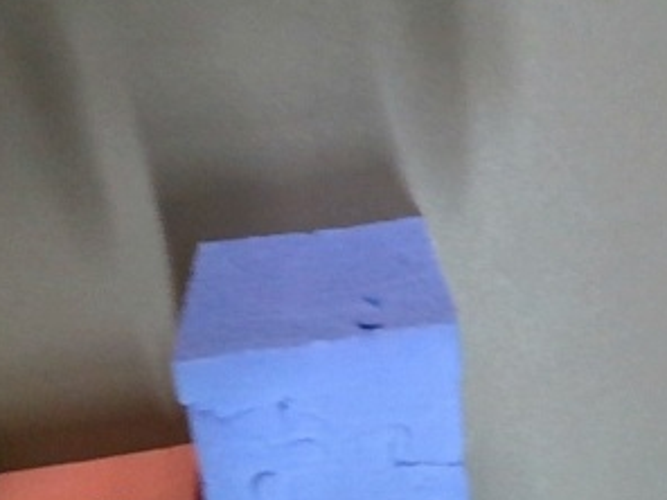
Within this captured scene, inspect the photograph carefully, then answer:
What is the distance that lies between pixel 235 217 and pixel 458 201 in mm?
58

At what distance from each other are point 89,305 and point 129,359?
0.019 meters

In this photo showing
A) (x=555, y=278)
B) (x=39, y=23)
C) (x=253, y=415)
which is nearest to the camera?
(x=253, y=415)

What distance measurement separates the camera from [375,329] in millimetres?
173

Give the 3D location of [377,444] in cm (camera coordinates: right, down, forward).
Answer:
(0.9, 3.9, 17.8)

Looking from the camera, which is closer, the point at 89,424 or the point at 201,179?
the point at 201,179

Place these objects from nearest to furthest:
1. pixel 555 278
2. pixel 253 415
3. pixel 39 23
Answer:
pixel 253 415
pixel 39 23
pixel 555 278

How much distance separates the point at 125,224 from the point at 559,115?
114mm

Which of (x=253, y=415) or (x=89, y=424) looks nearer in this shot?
(x=253, y=415)

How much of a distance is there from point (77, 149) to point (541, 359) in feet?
0.451

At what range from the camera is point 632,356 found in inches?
9.89

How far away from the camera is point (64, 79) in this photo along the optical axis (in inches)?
8.42

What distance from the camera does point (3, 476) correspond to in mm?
254

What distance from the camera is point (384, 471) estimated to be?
180mm

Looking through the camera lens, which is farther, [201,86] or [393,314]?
[201,86]

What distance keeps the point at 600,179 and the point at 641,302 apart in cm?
4.1

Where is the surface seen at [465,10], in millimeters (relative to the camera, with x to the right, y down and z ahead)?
(32, -59, 211)

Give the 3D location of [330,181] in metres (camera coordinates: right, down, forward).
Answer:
(0.000, -0.018, 0.226)

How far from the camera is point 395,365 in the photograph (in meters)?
0.172

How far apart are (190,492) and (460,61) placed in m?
0.130

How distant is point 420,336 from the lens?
170mm

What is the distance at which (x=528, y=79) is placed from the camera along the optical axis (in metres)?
0.218

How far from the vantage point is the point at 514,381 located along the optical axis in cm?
25.2
